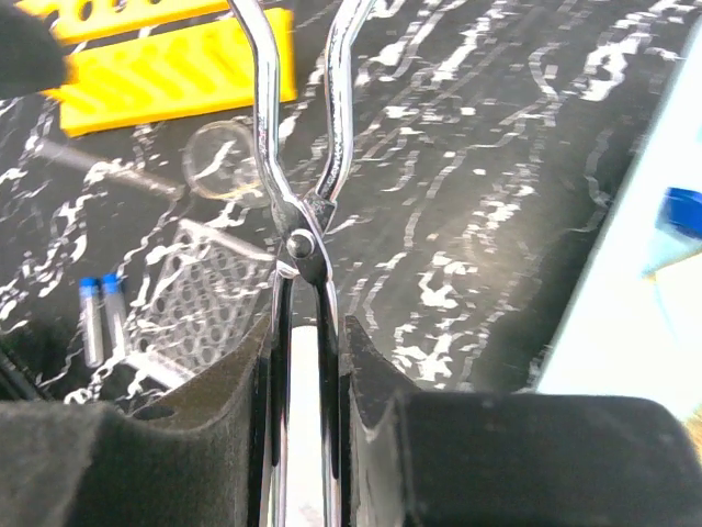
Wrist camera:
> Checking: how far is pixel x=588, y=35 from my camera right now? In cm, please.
35.6 cm.
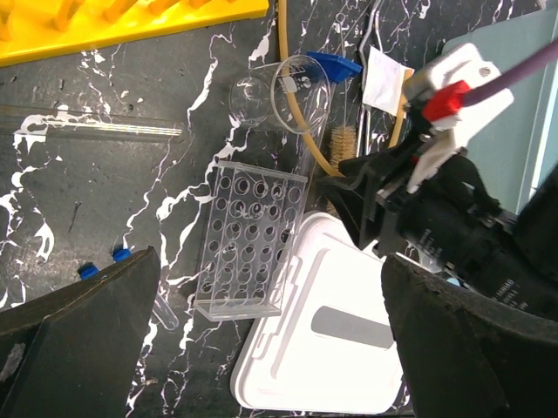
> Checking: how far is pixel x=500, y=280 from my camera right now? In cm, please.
22.8 cm.
